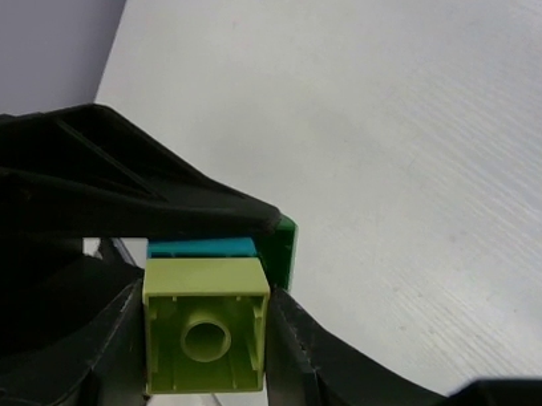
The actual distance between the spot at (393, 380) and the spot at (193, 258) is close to 3.0 inches.
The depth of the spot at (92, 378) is 3.1 inches.
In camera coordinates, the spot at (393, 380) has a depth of 3.2 inches.
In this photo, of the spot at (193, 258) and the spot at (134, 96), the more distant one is the spot at (134, 96).
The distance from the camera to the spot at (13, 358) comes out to 5.6 inches.
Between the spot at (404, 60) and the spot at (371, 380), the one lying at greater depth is the spot at (404, 60).
